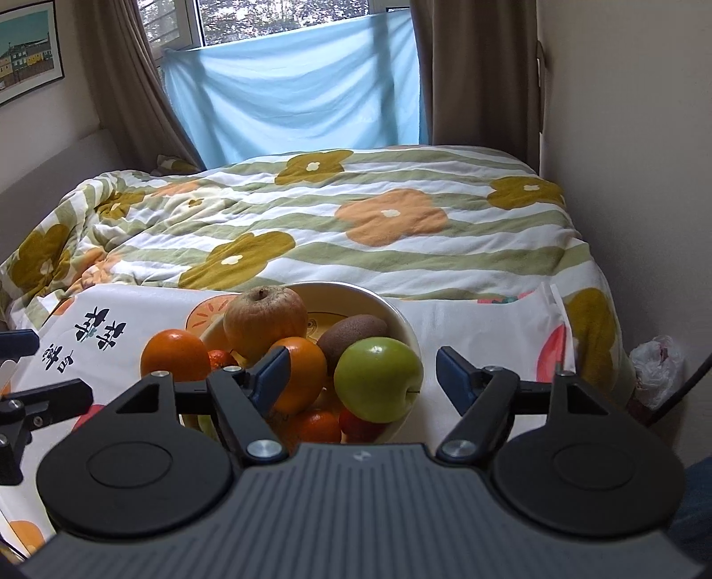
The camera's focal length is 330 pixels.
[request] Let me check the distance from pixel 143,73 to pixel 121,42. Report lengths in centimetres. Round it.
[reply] I get 25 centimeters.
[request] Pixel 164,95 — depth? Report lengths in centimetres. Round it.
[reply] Somewhere near 132 centimeters.
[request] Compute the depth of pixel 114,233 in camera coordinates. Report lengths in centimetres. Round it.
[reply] 97 centimeters or so.
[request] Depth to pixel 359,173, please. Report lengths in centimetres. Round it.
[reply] 105 centimeters, roughly.
